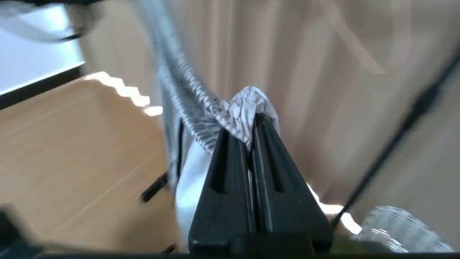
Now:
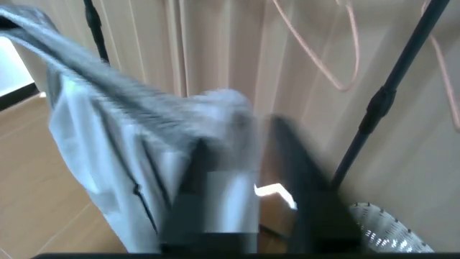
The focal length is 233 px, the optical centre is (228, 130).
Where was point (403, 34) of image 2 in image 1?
[455, 38]
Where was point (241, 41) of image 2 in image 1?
[283, 37]
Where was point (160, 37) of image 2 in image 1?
[205, 30]
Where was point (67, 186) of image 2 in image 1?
[102, 163]
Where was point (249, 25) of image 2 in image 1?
[292, 22]
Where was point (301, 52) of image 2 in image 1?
[342, 52]
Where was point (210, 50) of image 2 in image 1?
[252, 44]
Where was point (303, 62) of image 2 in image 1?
[343, 61]
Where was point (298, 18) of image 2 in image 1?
[343, 17]
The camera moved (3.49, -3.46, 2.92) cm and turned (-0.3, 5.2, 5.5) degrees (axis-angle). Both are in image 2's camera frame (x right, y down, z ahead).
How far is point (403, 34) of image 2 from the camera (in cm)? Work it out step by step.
Same point in image 1: (455, 38)
Lens distortion: too large to triangulate
Estimated depth ≈ 51.2 cm
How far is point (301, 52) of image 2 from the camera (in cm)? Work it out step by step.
Same point in image 1: (342, 52)
Lens distortion: small
Without the rotation = (342, 52) rotated by (0.3, -5.2, -5.5) degrees = (309, 44)
Disparity in x = 309 − 301 = 8 px, too small to triangulate
Estimated depth ≈ 61.9 cm
